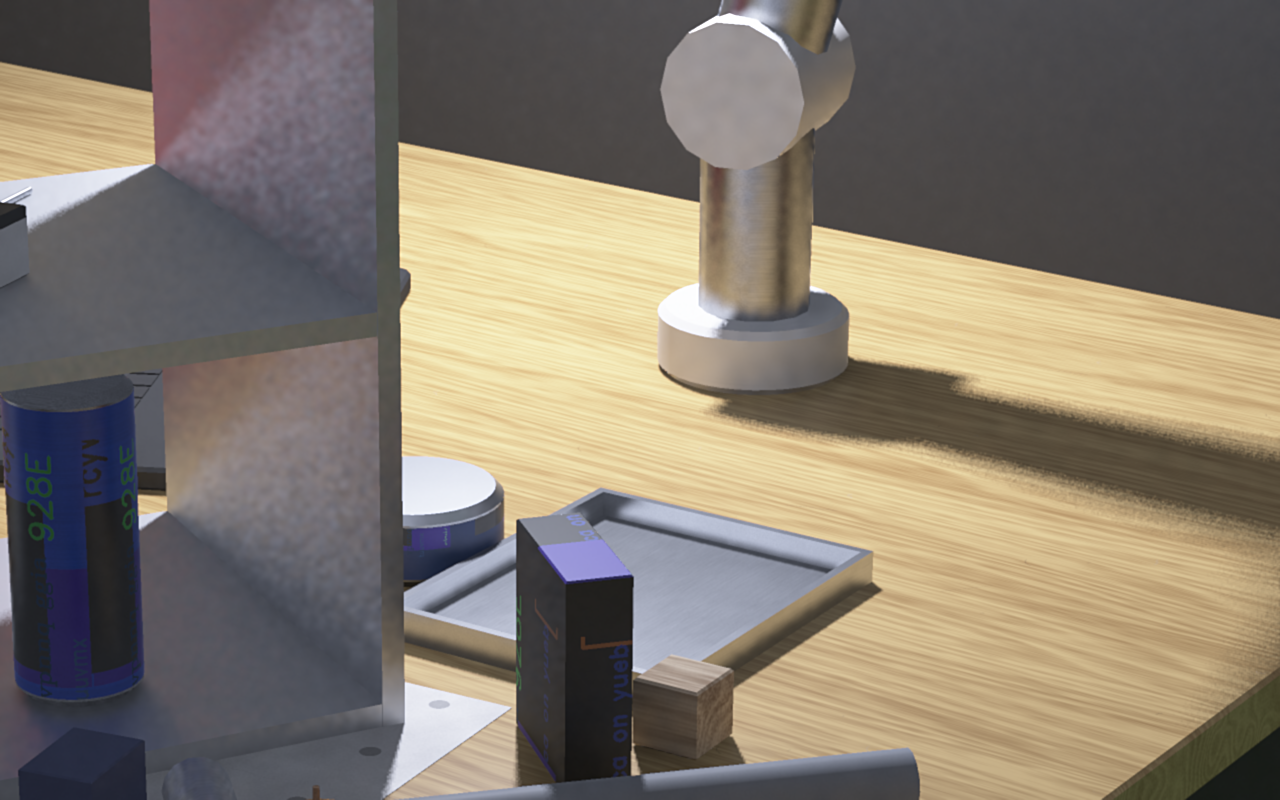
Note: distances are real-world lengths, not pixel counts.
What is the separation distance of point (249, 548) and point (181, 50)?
0.727 feet

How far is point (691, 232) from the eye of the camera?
2112mm

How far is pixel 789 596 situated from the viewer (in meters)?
1.552

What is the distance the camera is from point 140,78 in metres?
2.430

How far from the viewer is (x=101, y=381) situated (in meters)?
1.386

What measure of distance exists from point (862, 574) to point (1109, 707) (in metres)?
0.161

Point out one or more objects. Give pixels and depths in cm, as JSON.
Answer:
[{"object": "can", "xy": [73, 540], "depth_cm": 138.3}, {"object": "block", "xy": [683, 707], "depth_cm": 138.9}]

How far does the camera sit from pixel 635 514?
163.6cm

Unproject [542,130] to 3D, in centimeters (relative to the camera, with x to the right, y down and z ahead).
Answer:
(-6.3, -17.4, 223.3)

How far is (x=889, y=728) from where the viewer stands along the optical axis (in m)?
1.426

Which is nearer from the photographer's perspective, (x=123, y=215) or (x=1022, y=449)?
(x=123, y=215)

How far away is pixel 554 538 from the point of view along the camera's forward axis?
1.374 meters

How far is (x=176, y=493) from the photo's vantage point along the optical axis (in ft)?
5.279

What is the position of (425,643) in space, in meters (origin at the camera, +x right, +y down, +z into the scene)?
(-0.093, 0.106, 1.499)

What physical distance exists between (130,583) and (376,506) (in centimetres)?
10.7

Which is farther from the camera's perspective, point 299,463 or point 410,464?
point 410,464

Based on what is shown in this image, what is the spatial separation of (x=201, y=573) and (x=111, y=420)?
18.8 centimetres

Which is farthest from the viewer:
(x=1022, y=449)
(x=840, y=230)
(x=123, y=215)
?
(x=840, y=230)
